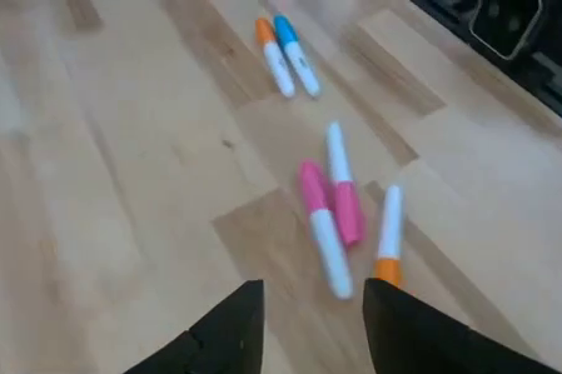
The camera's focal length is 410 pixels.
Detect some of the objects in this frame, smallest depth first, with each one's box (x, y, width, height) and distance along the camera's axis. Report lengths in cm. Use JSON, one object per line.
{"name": "orange and white marker", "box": [374, 185, 29, 103], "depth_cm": 21.0}
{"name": "pink and white marker", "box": [327, 121, 38, 125], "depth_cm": 22.7}
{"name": "pink and white marker", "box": [299, 160, 54, 140], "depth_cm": 23.9}
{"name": "orange and white marker", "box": [255, 18, 40, 80], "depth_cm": 29.7}
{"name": "blue and white marker", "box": [274, 15, 46, 83], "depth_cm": 30.9}

